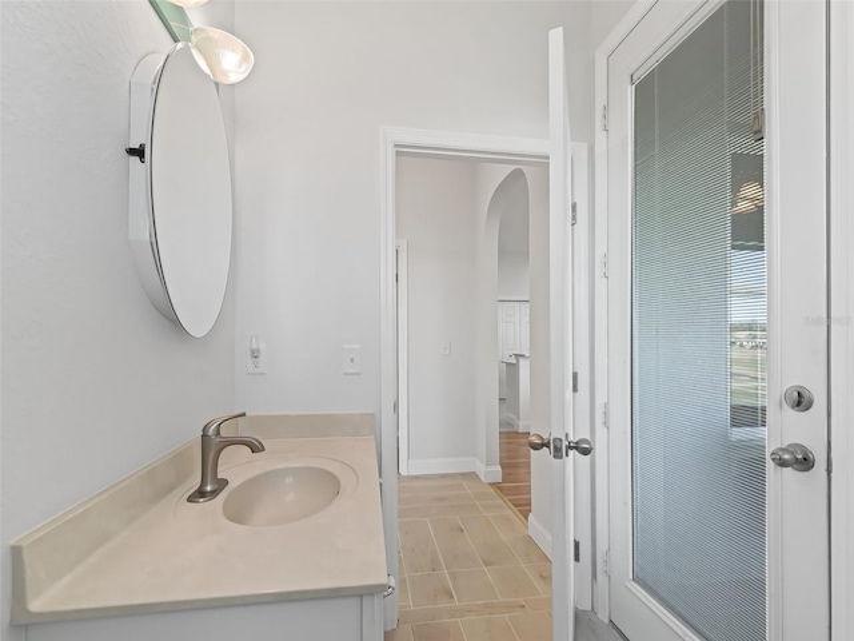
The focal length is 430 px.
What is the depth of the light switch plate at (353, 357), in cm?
173.1
